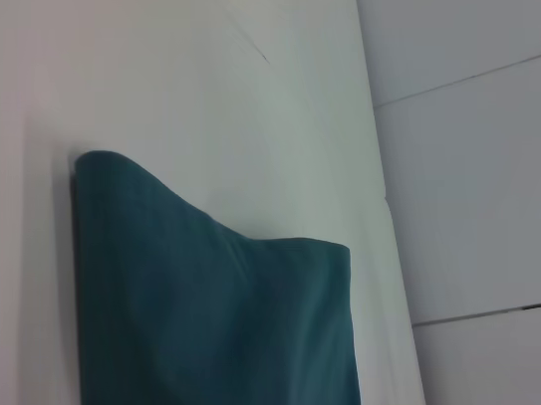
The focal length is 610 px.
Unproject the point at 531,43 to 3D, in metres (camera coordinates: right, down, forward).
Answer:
(0.419, -0.257, 0.981)

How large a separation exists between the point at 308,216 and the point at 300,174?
0.043 meters

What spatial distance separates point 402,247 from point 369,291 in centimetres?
27.0

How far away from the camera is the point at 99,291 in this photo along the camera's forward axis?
0.886 feet

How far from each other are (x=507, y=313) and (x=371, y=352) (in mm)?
321

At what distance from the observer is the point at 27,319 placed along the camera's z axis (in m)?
0.242

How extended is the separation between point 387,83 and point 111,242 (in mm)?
873

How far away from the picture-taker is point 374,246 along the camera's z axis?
819mm

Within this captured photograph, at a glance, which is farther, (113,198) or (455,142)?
(455,142)

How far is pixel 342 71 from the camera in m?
0.897

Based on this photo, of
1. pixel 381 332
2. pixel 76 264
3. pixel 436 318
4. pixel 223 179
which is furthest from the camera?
pixel 436 318

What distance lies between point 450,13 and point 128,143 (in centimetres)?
86.9

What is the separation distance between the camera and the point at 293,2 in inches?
28.67

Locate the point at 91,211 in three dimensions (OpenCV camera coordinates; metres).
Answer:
(-0.082, 0.004, 0.279)

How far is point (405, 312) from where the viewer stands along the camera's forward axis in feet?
2.928

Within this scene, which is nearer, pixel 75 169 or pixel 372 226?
pixel 75 169

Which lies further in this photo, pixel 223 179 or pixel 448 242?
pixel 448 242

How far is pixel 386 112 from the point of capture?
106.0cm

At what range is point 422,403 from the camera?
85.7 centimetres

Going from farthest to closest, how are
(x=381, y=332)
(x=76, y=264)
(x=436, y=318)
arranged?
(x=436, y=318) → (x=381, y=332) → (x=76, y=264)

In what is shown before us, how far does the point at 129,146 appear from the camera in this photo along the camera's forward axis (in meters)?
0.335

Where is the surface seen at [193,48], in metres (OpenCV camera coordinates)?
(-0.056, -0.112, 0.444)

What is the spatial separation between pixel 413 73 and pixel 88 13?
813mm
